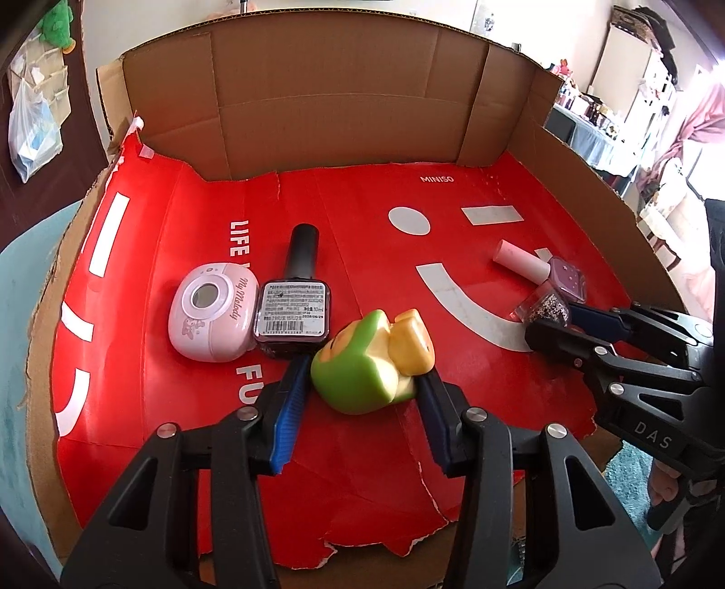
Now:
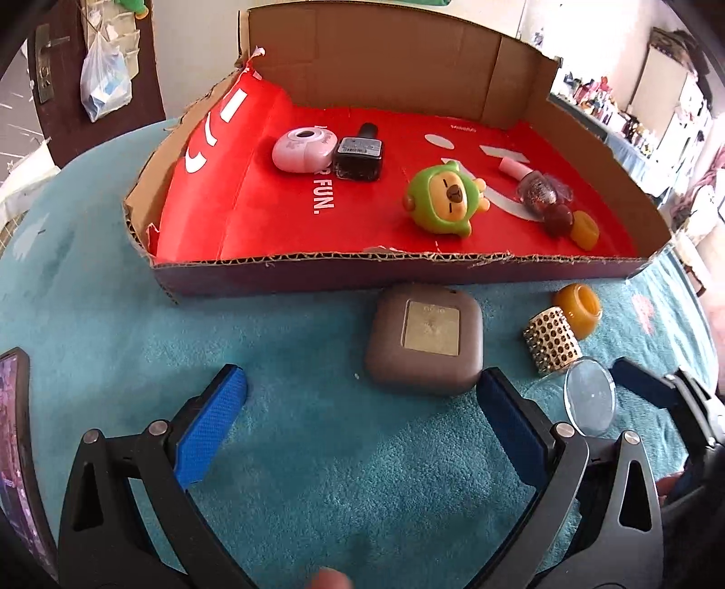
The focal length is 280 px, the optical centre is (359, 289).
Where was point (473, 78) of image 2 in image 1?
[449, 107]
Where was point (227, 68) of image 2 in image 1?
hidden
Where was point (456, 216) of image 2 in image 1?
hidden
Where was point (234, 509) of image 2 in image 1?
out of view
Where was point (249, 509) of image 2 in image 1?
out of view
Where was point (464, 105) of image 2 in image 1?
[436, 145]
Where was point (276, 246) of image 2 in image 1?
hidden
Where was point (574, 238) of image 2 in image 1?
hidden
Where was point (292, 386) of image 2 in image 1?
out of view
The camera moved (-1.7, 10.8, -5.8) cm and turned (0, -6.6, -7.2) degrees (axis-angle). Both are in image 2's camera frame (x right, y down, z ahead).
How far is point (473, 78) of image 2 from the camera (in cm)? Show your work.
In image 1: (449, 107)
Lens distortion: too large to triangulate
Depth ≈ 24.7 cm
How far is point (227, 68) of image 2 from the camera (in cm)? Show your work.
In image 1: hidden, so can't triangulate
Depth ≈ 85.6 cm
